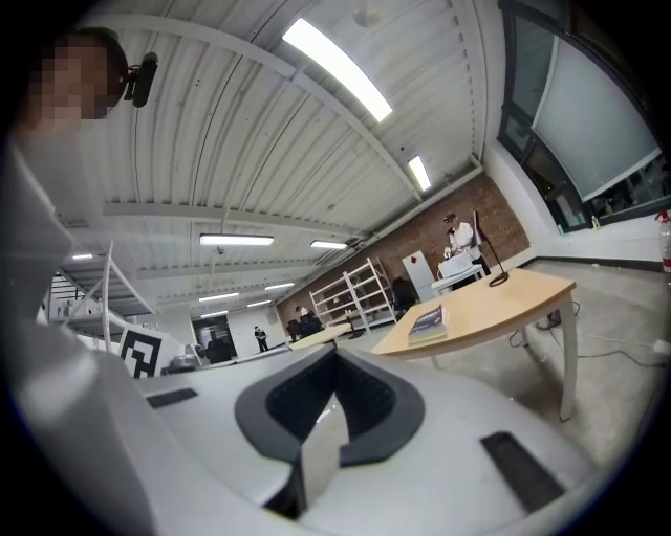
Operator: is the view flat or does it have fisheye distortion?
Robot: strong fisheye distortion
Operator: Could you estimate how far point [300, 276] is from the camera in m?
Robot: 5.50 m
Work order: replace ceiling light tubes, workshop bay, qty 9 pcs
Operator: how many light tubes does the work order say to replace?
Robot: The work order says to replace 9 pcs.
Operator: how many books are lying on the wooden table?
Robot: There is one book on the table.
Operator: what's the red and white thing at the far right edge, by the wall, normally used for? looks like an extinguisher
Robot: putting out fires
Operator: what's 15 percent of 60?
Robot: 9
